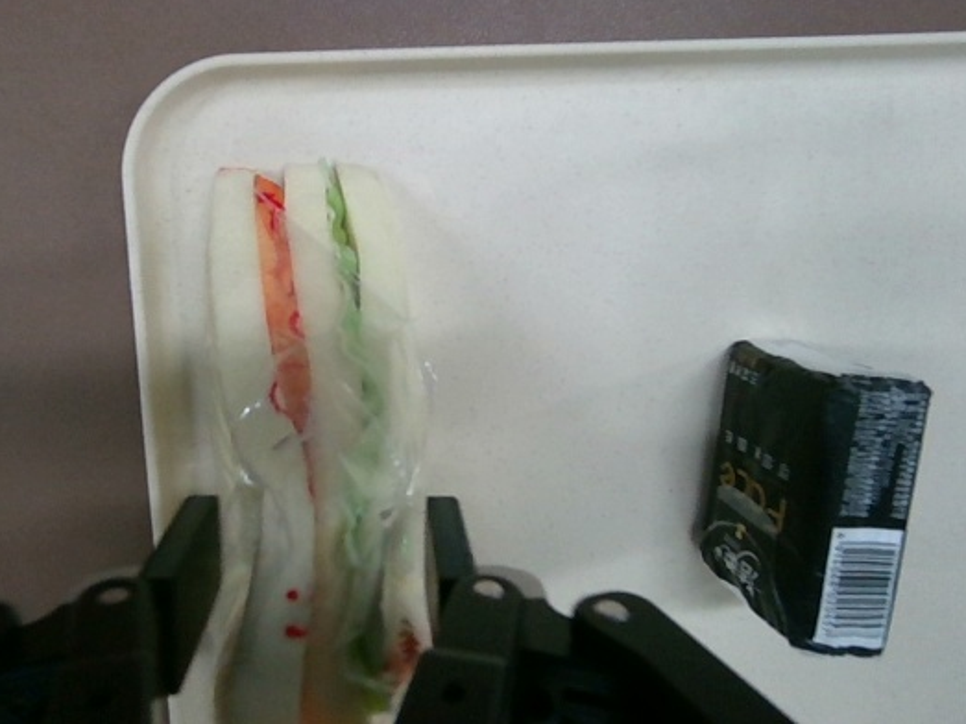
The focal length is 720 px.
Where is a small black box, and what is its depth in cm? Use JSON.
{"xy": [809, 482], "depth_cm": 18.3}
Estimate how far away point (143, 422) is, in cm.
21.2
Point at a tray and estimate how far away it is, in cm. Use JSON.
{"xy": [621, 211], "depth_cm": 22.0}
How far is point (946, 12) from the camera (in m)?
0.219
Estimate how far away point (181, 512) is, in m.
0.144
